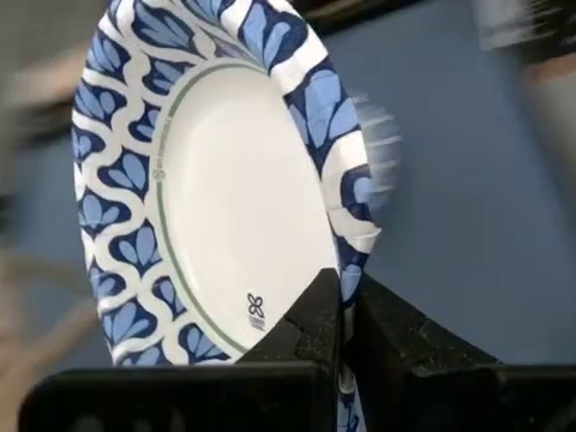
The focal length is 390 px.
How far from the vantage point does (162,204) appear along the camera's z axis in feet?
0.663

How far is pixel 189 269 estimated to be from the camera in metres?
0.202

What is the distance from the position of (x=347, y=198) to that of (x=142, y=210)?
5.45 inches

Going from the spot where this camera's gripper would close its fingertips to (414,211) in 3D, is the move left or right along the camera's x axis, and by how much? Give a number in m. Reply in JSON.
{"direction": "right", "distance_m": 0.116}

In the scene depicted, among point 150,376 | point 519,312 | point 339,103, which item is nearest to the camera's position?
point 150,376

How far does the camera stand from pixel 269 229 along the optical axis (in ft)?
0.540

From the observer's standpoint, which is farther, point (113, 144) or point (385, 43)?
point (385, 43)

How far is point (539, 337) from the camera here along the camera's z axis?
0.311 meters

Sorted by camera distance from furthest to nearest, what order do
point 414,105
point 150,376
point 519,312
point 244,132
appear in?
point 414,105 > point 519,312 > point 244,132 > point 150,376

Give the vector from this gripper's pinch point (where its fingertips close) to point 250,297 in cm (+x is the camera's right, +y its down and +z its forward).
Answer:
(-3.3, 1.7, 7.0)

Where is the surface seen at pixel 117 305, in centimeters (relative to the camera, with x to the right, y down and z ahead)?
(-8.2, 4.3, 19.0)

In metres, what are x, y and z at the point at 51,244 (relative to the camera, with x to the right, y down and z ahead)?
(-0.327, 0.039, 0.549)

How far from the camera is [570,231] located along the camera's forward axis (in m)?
0.335

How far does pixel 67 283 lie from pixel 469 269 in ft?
1.579

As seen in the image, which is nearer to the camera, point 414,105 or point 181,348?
point 181,348

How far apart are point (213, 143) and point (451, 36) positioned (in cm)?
42.7

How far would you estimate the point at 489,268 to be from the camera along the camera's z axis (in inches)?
13.70

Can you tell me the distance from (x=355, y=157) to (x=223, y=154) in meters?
0.098

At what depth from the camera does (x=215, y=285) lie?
19.3 centimetres

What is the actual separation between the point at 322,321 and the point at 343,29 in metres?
0.547

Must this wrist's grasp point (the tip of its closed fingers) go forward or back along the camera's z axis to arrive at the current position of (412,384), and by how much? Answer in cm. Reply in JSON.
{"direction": "back", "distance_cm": 5.3}

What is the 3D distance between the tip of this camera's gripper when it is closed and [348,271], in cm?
1.8

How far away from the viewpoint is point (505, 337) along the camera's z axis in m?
0.320

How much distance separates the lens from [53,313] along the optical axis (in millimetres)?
498

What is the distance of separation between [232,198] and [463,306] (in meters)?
0.262

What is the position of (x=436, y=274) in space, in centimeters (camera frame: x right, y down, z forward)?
(14.2, 5.5, 36.3)

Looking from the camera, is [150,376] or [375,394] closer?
[150,376]
